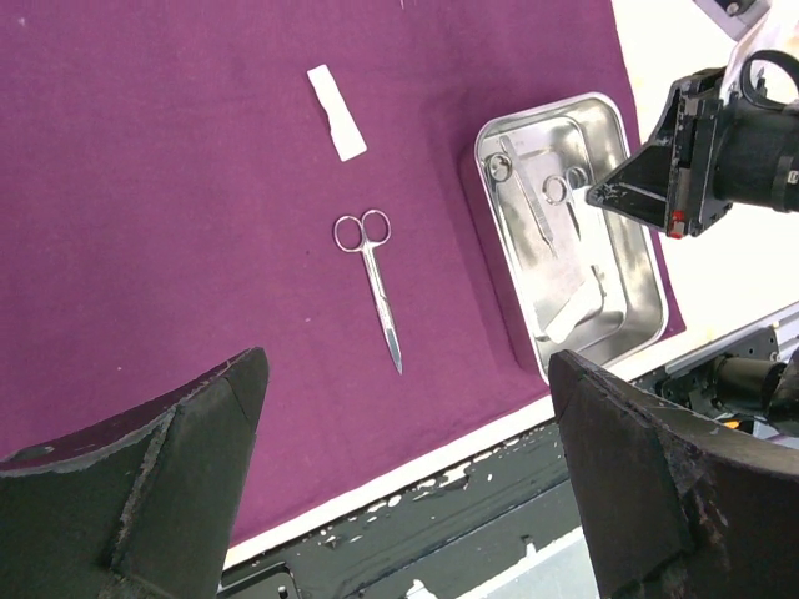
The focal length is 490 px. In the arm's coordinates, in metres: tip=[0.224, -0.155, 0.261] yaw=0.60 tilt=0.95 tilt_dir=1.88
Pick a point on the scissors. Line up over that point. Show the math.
Scissors: pixel (367, 243)
Going straight down, the gripper lands at: (296, 331)
Offset right in the image ≈ 0.057 m
Offset up in the image ≈ 0.071 m
Image right, in the arm's axes = (cos(yaw), sin(yaw)) = (cos(0.60), sin(0.60)) = (0.825, 0.565)
Image up, in the arm's axes = (-sin(yaw), cos(yaw)) = (-0.565, 0.825)
Move = offset right × image right + offset up × image up = 0.057 × (0.825, 0.565) + 0.071 × (-0.565, 0.825) = (0.007, 0.091) m
New position = tip + move = (0.224, -0.155) + (0.007, 0.091) = (0.231, -0.064) m
Distance to move = √(0.007² + 0.091²) = 0.091 m
Lined up before moving (within 0.02 m)? 0.091 ≥ 0.02, so no
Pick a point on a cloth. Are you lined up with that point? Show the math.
Cloth: pixel (179, 186)
Going straight down, the gripper lands at: (296, 331)
Offset right in the image ≈ -0.085 m
Offset up in the image ≈ 0.106 m
Image right, in the arm's axes = (cos(yaw), sin(yaw)) = (cos(0.60), sin(0.60)) = (0.825, 0.565)
Image up, in the arm's axes = (-sin(yaw), cos(yaw)) = (-0.565, 0.825)
Move = offset right × image right + offset up × image up = -0.085 × (0.825, 0.565) + 0.106 × (-0.565, 0.825) = (-0.130, 0.039) m
New position = tip + move = (0.224, -0.155) + (-0.130, 0.039) = (0.094, -0.116) m
Distance to move = √((-0.130)² + 0.039²) = 0.136 m
Lined up (within 0.02 m)? 0.136 ≥ 0.02, so no
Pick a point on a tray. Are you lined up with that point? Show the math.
Tray: pixel (576, 273)
Going straight down, the gripper lands at: (296, 331)
Offset right in the image ≈ 0.272 m
Offset up in the image ≈ 0.052 m
Image right, in the arm's axes = (cos(yaw), sin(yaw)) = (cos(0.60), sin(0.60)) = (0.825, 0.565)
Image up, in the arm's axes = (-sin(yaw), cos(yaw)) = (-0.565, 0.825)
Move = offset right × image right + offset up × image up = 0.272 × (0.825, 0.565) + 0.052 × (-0.565, 0.825) = (0.195, 0.197) m
New position = tip + move = (0.224, -0.155) + (0.195, 0.197) = (0.419, 0.042) m
Distance to move = √(0.195² + 0.197²) = 0.277 m
Lined up (within 0.02 m)? 0.277 ≥ 0.02, so no
